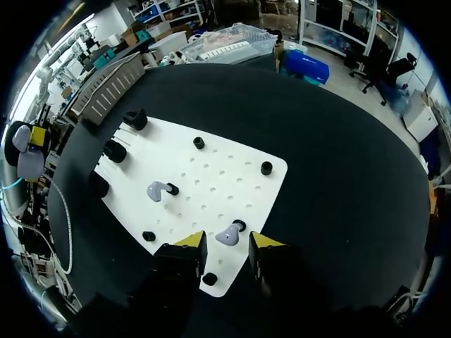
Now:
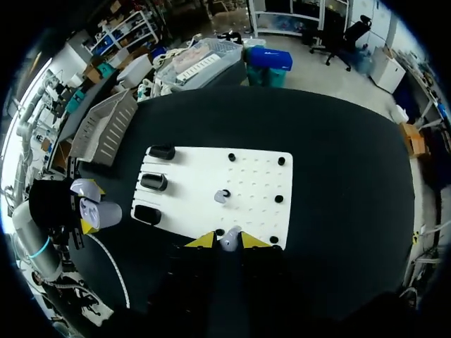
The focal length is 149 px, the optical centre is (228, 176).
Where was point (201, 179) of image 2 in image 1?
[156, 162]
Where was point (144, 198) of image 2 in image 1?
[103, 165]
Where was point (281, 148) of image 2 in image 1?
[274, 152]
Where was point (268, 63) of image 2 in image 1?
[303, 70]
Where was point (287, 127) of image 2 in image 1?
[294, 126]
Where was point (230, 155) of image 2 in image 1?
[197, 139]
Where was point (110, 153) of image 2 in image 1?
[101, 112]
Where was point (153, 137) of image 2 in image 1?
[140, 104]
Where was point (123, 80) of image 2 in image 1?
[155, 50]
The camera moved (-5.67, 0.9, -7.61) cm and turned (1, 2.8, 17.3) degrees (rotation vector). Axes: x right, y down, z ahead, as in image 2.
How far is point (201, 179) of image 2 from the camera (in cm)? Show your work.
Same point in image 1: (156, 162)
Lens distortion: too large to triangulate
Depth by eye: about 24.7 cm
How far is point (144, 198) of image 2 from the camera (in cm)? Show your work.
Same point in image 1: (103, 165)
Lens distortion: too large to triangulate
Depth by eye: about 26.2 cm
